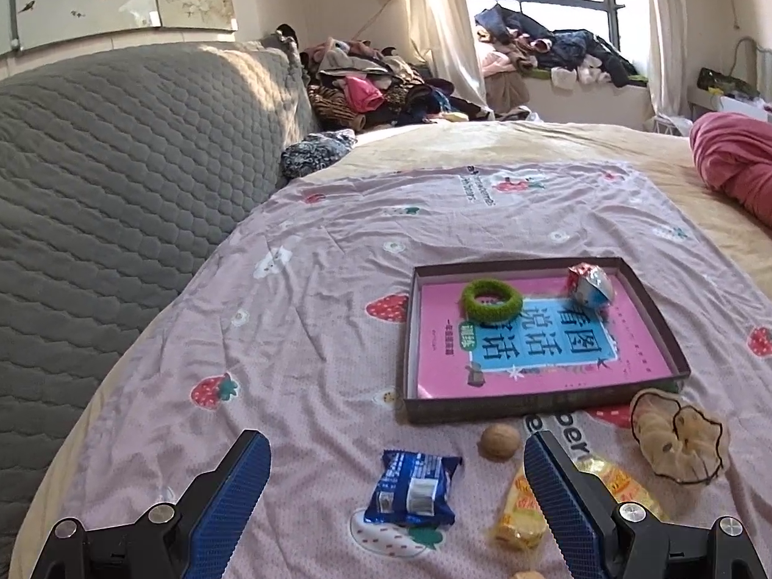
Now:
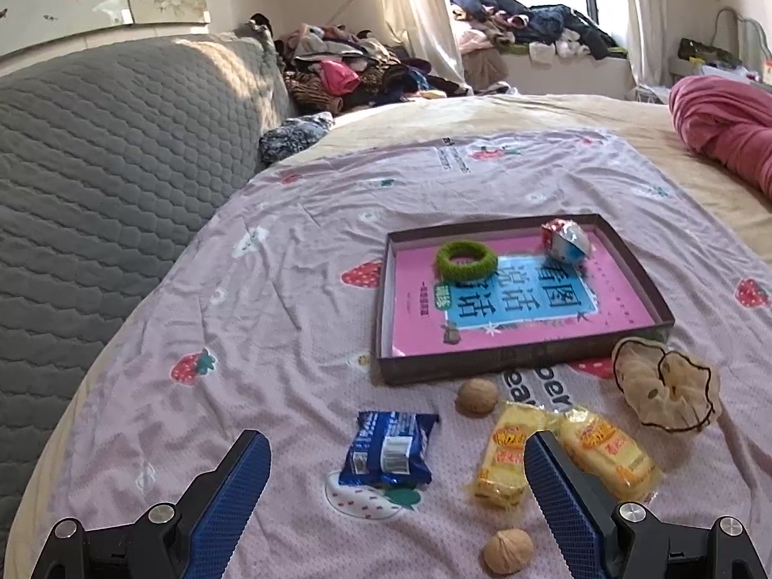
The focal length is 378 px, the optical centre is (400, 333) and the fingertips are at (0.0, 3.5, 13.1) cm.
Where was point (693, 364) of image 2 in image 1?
[706, 419]
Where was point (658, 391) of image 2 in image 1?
[672, 445]
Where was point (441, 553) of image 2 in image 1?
out of view
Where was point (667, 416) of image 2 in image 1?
[678, 469]
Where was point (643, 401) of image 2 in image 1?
[657, 453]
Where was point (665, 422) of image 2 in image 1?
[676, 474]
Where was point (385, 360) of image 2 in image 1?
[411, 400]
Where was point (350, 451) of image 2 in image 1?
[377, 491]
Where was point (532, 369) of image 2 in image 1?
[552, 415]
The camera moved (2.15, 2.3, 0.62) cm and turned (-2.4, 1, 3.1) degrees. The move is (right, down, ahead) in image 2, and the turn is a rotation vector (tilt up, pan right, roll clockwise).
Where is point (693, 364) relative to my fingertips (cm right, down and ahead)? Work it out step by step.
Match in image 1: (706, 419)
Lens distortion: too large to triangulate
Depth: about 23.2 cm
Right of the camera: about 23.1 cm
Down from the camera: about 2.4 cm
From the fingertips = (right, down, depth) - fingertips = (23.1, 2.4, 23.2) - (0.0, 3.5, 13.1) = (23.1, -1.1, 10.1) cm
Between the fingers? no
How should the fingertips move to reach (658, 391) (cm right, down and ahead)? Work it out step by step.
Match in image 1: (672, 445)
Lens distortion: too large to triangulate
Depth: about 23.0 cm
Right of the camera: about 19.1 cm
Down from the camera: about 4.3 cm
From the fingertips = (right, down, depth) - fingertips = (19.1, 4.3, 23.0) - (0.0, 3.5, 13.1) = (19.1, 0.8, 9.9) cm
Between the fingers? no
